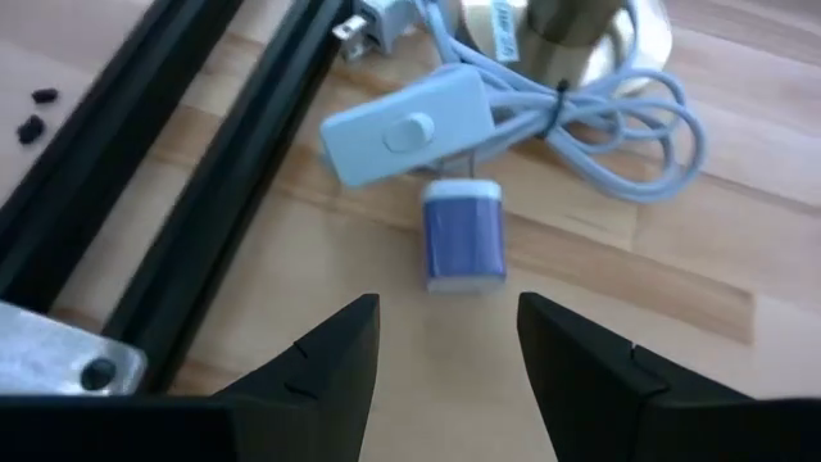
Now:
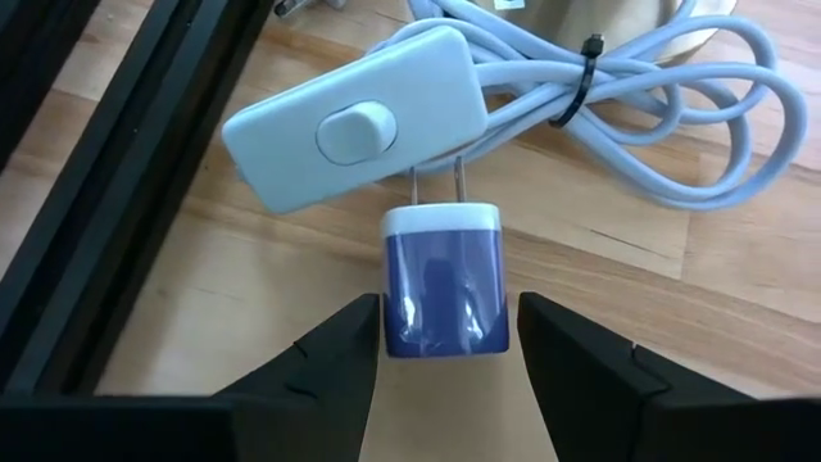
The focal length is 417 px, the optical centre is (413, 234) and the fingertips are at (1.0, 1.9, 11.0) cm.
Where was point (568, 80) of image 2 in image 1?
[546, 106]
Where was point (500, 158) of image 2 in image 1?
[501, 163]
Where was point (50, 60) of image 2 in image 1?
[178, 85]
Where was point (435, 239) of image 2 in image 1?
[458, 203]
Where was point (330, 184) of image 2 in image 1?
[390, 165]
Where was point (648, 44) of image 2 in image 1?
[601, 85]
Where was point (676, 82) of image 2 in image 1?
[619, 110]
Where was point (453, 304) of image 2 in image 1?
[469, 245]
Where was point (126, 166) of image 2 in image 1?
[245, 154]
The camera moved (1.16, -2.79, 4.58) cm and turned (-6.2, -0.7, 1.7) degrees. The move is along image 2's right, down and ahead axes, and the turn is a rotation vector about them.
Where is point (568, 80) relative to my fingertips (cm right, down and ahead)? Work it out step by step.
Same point in image 1: (546, 106)
Lens distortion: small
Without the rotation = (546, 106) rotated by (6.2, 0.7, -1.7) degrees = (553, 50)
Disparity in y = 50 - 80 = -30 px
Pixels from centre = 50 - 234 = -184 px
Depth = (focal length · move down - pixels from centre · move ahead) / disparity = (417 · (-2.79) - (-184) · 4.58) / (-30) = (-1163.43 - (-842.72)) / (-30) = -320.71 / (-30) = 10.7 cm
Right of the camera = (x - centre x) · depth / focal length = (568 - 413) · 10.7 / 417 = 4.0 cm
Down from the camera = (y - centre y) · depth / focal length = (80 - 234) · 10.7 / 417 = -4.0 cm
From the fingertips = (right, down, depth) - fingertips = (4.0, -4.0, 10.7) - (1.0, 1.9, 11.0) = (3.0, -5.9, -0.3) cm
Would the fingertips close on that exact spot? no
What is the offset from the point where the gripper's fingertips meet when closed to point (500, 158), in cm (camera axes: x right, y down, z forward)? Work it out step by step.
Same point in image 1: (501, 163)
Lens distortion: small
Without the rotation = (501, 163) rotated by (6.2, 0.7, -1.7) degrees = (506, 112)
Disparity in y = 112 - 158 = -46 px
Pixels from centre = 112 - 234 = -122 px
Depth = (focal length · move down - pixels from centre · move ahead) / disparity = (417 · (-2.79) - (-122) · 4.58) / (-46) = (-1163.43 - (-558.76)) / (-46) = -604.67 / (-46) = 13.1 cm
Right of the camera = (x - centre x) · depth / focal length = (500 - 413) · 13.1 / 417 = 2.7 cm
Down from the camera = (y - centre y) · depth / focal length = (158 - 234) · 13.1 / 417 = -2.4 cm
From the fingertips = (right, down, depth) - fingertips = (2.7, -2.4, 13.1) - (1.0, 1.9, 11.0) = (1.7, -4.3, 2.1) cm
Would the fingertips close on that exact spot? no
